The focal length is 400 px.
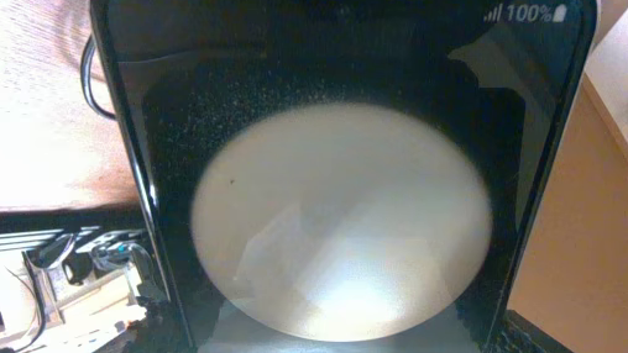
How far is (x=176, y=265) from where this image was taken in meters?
0.083

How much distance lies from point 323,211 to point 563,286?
38.20 inches

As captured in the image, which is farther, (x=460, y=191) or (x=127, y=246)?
(x=127, y=246)

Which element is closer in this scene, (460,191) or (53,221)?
(460,191)

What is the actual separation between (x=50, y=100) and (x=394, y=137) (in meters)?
0.285

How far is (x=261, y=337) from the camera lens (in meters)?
0.090

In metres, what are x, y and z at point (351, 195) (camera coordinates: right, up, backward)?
(0.007, -0.003, -0.072)

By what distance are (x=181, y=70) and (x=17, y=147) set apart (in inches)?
12.56

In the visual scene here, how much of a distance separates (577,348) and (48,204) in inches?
39.05

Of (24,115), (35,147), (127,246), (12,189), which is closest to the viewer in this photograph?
(24,115)

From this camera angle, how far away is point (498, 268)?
0.256 feet

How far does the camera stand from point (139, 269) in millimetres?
595

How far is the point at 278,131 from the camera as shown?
68 millimetres

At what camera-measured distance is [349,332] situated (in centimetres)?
8.8

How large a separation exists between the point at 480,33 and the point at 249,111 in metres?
0.038

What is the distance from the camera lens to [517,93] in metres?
0.063

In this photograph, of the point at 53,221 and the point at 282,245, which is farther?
the point at 53,221

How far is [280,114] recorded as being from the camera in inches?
2.65

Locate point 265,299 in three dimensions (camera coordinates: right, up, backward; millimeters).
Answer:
(-10, -26, -84)

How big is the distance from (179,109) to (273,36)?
0.020 m

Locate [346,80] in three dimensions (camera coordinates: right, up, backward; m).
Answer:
(0.005, 0.015, -0.064)

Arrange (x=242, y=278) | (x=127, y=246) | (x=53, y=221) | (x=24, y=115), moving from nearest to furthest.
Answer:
(x=242, y=278) < (x=24, y=115) < (x=53, y=221) < (x=127, y=246)

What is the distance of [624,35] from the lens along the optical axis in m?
0.641
